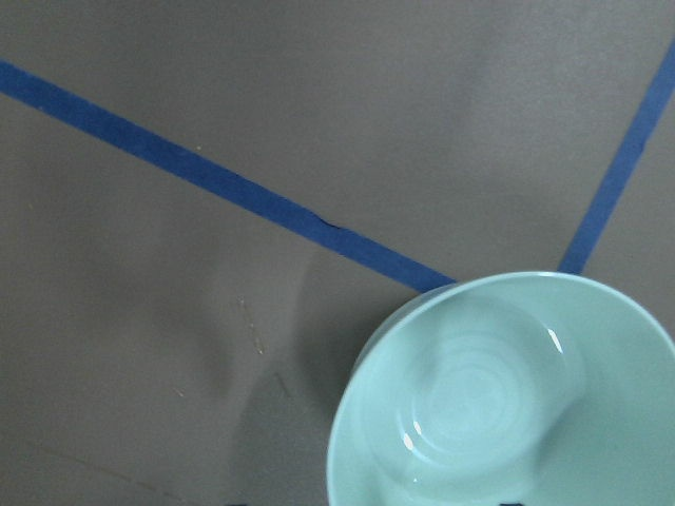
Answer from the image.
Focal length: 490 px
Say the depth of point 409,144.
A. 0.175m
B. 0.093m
A. 0.175m

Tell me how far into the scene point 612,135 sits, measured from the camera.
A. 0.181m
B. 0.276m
A. 0.181m

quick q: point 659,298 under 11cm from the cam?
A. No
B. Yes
A. No

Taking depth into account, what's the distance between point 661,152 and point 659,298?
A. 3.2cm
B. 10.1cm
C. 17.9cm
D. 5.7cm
D. 5.7cm

